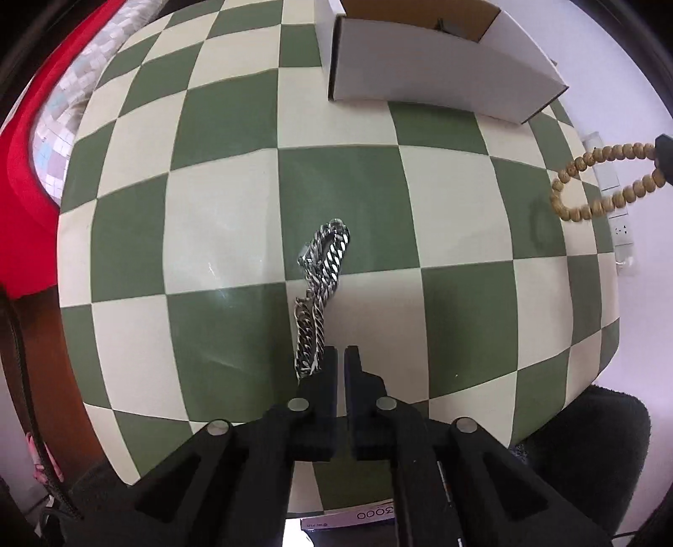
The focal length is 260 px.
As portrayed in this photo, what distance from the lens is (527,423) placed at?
0.481ft

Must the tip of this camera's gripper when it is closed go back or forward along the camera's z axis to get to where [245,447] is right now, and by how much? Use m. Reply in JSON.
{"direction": "back", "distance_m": 0.068}

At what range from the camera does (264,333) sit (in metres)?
0.132

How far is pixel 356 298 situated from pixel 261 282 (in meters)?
0.051

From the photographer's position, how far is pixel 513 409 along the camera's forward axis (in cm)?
14.5

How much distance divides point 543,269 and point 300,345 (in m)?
0.183

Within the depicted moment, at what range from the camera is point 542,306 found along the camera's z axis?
0.492ft

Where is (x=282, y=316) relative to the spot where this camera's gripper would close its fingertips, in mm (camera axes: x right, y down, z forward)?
(-29, -19, 2)

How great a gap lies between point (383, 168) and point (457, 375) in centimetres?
13.4

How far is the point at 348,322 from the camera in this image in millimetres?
136

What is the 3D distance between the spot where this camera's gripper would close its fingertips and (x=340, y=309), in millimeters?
23

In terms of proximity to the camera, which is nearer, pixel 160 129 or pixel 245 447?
pixel 245 447

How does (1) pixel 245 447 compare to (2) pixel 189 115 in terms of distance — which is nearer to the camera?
(1) pixel 245 447

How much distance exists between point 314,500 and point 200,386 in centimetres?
10.8

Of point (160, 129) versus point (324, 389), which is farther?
point (160, 129)

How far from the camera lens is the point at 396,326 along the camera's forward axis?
0.139m

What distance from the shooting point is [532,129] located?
158 mm

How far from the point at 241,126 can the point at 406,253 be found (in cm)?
13.1

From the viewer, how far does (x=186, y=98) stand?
5.12 inches

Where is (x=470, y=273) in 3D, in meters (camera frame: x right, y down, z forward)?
(0.081, -0.008, 0.144)

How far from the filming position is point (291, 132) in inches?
5.38

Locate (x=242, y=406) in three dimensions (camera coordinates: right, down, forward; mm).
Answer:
(-55, 69, 129)

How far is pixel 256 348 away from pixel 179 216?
90mm

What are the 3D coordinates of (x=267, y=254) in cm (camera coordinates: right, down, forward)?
(-3.8, -1.6, 13.3)

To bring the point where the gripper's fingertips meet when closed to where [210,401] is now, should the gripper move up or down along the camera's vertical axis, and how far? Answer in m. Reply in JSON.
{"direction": "down", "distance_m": 0.033}

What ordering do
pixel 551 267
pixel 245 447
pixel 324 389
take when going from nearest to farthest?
1. pixel 245 447
2. pixel 324 389
3. pixel 551 267

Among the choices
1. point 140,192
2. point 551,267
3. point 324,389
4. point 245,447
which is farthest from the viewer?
point 551,267
